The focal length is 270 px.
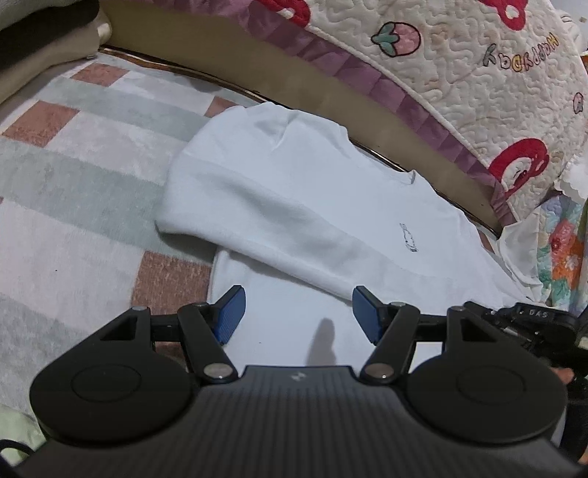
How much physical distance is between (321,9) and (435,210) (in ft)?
1.207

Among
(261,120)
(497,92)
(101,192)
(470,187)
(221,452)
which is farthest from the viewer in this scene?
(470,187)

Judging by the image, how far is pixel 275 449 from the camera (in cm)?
3.8

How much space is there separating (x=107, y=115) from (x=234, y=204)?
0.182 meters

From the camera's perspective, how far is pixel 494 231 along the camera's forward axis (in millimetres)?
648

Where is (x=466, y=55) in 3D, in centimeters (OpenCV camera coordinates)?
(27.6, -28.2, 32.3)

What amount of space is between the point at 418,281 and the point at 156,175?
0.926 ft

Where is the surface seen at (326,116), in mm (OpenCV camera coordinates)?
(48, -180, 417)

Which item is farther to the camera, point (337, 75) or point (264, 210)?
point (337, 75)

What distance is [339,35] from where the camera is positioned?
0.322 m

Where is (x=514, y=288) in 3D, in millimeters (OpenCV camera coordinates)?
(514, 142, 494)

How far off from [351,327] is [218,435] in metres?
0.185

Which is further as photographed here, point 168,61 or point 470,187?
point 470,187

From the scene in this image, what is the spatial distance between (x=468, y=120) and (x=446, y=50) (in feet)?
0.460

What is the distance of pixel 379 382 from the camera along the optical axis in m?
0.057

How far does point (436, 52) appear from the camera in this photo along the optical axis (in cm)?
32.6

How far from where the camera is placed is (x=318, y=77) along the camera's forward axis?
371mm

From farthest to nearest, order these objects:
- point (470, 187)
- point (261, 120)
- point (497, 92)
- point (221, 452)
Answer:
point (470, 187)
point (497, 92)
point (261, 120)
point (221, 452)

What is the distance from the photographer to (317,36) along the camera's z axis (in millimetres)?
326

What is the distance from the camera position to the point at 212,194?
19.9 cm

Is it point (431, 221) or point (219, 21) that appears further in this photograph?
point (431, 221)

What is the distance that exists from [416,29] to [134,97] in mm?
399

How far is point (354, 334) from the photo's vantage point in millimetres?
208
